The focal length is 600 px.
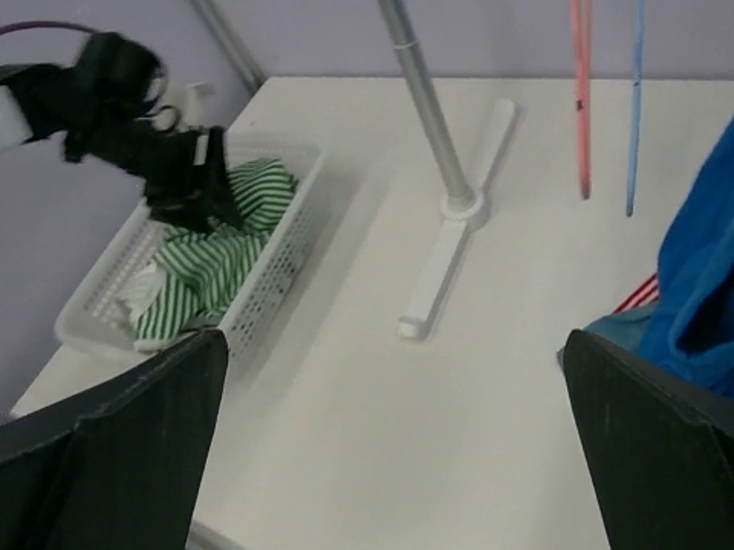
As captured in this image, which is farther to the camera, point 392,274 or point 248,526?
point 392,274

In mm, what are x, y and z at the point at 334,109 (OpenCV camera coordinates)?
(-53, -273, 986)

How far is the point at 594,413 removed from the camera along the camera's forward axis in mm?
127

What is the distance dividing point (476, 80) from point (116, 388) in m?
0.869

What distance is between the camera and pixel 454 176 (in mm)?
676

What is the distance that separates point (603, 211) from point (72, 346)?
0.639 m

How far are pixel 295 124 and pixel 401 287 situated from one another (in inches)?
16.74

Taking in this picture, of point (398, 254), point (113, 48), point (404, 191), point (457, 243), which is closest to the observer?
point (113, 48)

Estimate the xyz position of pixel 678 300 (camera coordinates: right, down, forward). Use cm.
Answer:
(26.6, 2.2, 49.6)

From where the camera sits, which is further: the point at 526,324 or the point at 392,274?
the point at 392,274

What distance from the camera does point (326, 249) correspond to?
79.9 cm

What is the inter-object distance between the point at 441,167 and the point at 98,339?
47.1cm

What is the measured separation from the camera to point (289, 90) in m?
1.074

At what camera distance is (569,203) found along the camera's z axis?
688 millimetres

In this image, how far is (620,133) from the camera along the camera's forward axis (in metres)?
0.722

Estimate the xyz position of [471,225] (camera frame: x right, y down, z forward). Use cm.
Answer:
(12.6, -5.9, 71.1)

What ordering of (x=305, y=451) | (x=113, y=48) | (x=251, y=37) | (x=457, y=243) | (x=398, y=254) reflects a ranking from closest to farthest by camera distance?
(x=113, y=48) < (x=305, y=451) < (x=457, y=243) < (x=398, y=254) < (x=251, y=37)

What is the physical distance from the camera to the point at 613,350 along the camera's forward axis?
0.122 meters

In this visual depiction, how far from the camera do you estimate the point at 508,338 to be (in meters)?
0.617

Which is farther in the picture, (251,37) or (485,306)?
(251,37)

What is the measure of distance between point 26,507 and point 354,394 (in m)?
0.587

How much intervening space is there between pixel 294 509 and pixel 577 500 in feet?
0.895

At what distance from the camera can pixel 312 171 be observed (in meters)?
0.732
